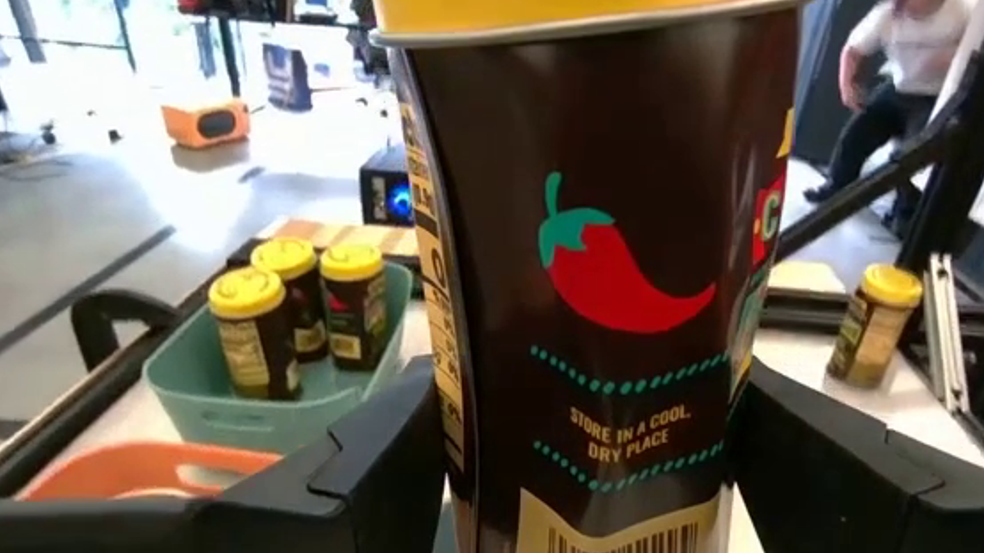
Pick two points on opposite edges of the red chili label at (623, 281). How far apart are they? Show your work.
True span ≈ 2.1 cm
Edge pixels: (542, 224), (681, 323)
Apparent span = √((681 − 542)² + (323 − 224)²) = 171 px
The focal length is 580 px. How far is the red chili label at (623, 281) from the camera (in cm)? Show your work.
Distance = focal length × true span ÷ apparent span = 580 × 2.1 ÷ 171 = 7.1 cm
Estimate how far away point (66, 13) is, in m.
3.75
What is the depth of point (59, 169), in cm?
319.2
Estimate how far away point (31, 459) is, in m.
0.39
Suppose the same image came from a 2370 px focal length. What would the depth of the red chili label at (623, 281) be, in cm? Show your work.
Distance = focal length × true span ÷ apparent span = 2370 × 2.1 ÷ 171 = 29.1 cm
